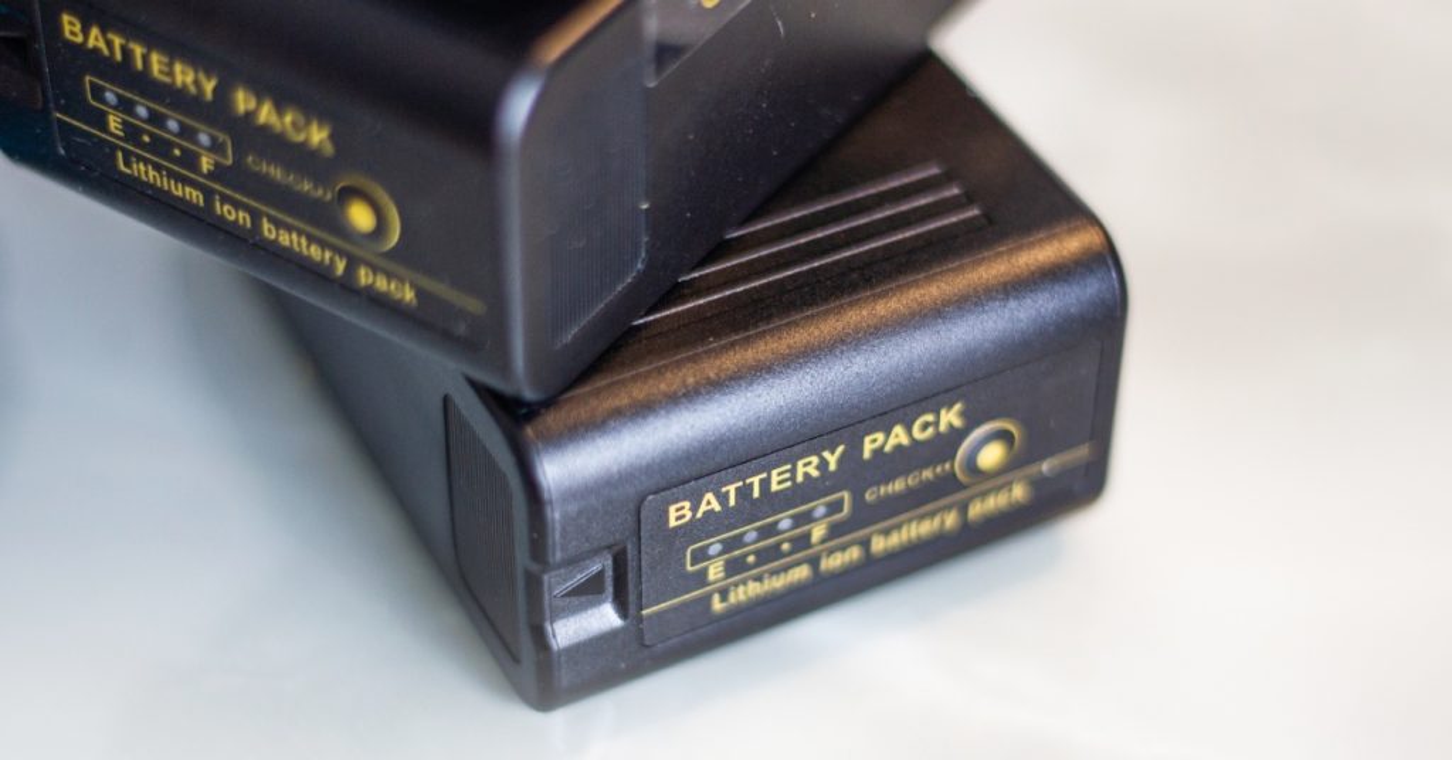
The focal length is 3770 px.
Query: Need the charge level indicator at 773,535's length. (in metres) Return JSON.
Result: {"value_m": 0.018}
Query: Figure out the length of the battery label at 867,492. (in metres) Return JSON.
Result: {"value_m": 0.050}
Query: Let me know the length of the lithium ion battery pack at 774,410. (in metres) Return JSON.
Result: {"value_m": 0.076}
